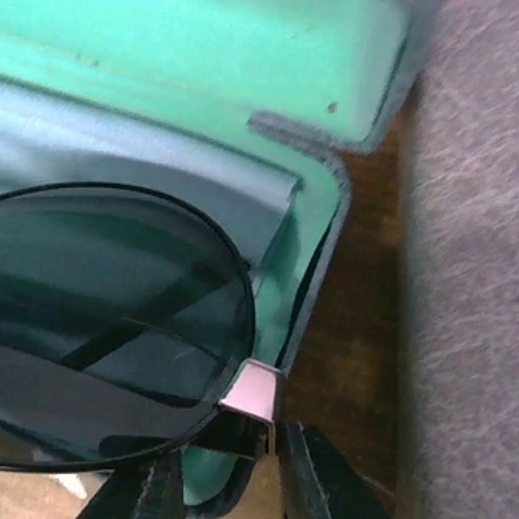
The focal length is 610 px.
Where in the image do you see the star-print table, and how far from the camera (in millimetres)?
I can't see the star-print table here.
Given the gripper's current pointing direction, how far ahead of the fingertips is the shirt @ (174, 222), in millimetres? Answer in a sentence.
I don't see the shirt anywhere in the frame.
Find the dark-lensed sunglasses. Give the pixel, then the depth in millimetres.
(41, 313), 96 mm
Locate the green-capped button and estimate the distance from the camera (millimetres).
I can't answer that: there isn't a green-capped button in the photo.
